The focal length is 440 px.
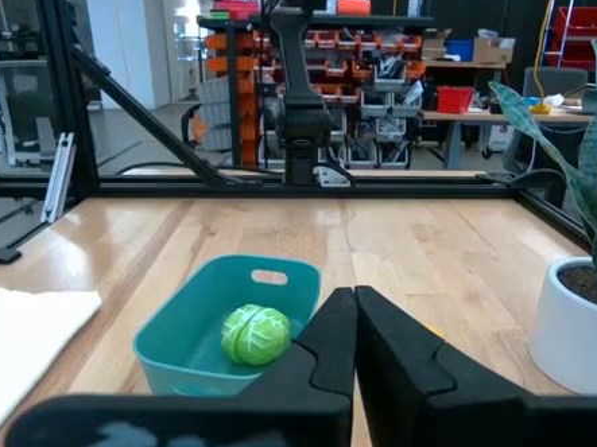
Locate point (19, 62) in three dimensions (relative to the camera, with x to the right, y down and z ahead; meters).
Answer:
(-1.730, -0.999, 2.767)

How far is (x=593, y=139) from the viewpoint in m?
0.296

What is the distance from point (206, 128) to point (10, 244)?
2.331 m

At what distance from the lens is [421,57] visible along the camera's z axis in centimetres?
208.3

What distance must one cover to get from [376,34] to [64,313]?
2.014 meters

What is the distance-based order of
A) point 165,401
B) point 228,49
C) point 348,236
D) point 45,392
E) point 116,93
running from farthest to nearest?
point 228,49 → point 116,93 → point 348,236 → point 45,392 → point 165,401

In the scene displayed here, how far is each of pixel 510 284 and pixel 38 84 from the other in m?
3.153

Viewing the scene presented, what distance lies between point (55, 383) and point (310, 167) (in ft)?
1.599

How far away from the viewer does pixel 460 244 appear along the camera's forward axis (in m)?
0.548

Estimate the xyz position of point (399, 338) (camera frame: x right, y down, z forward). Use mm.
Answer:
(17, 20, 74)

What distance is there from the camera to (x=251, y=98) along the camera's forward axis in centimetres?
253.0

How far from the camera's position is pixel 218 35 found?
254.6 centimetres

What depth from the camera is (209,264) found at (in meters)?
0.370

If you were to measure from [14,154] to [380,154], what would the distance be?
2468 millimetres

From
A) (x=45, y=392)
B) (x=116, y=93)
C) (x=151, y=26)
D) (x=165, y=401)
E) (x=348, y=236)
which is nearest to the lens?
(x=165, y=401)

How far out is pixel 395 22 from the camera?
6.601 feet

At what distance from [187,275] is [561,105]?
96.20 inches

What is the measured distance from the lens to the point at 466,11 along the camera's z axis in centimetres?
344.6

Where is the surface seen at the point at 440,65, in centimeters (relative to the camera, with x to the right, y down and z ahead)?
(110.9, -123.7, 338.7)

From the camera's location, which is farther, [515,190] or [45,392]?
[515,190]

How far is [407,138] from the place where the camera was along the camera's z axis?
215.3cm

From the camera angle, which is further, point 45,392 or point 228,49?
point 228,49
